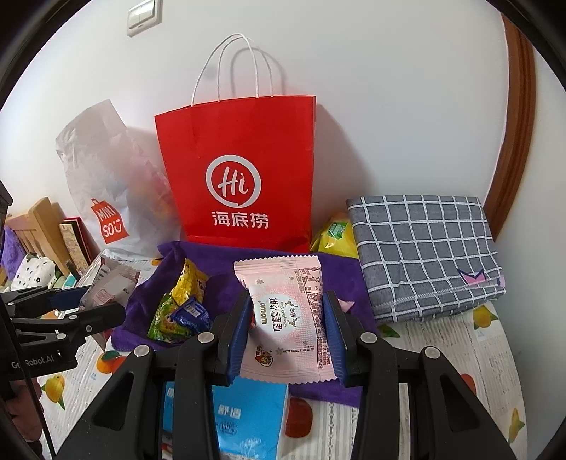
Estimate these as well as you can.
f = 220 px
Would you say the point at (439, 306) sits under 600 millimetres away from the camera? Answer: yes
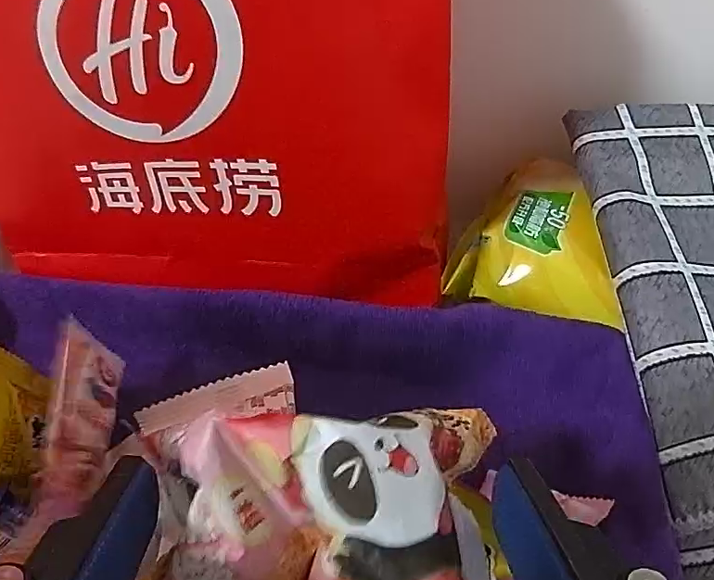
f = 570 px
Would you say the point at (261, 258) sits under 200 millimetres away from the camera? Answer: no
